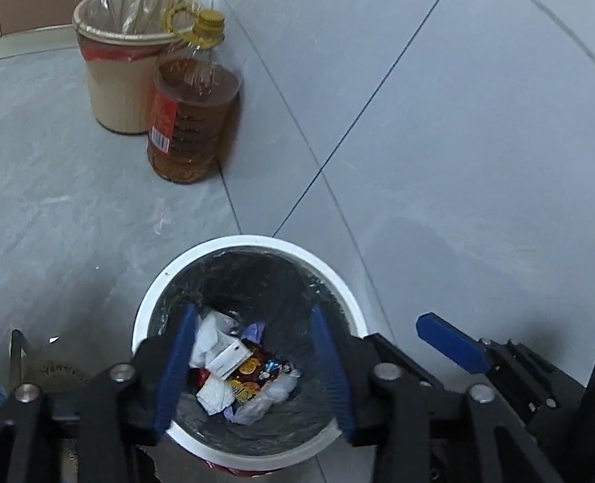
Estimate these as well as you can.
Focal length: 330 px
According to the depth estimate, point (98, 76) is twenty inches from the camera.
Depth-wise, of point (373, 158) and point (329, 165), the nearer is point (373, 158).
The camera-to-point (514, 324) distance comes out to eight inches.
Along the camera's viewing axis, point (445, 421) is three inches out.
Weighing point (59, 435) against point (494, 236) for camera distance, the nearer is point (59, 435).
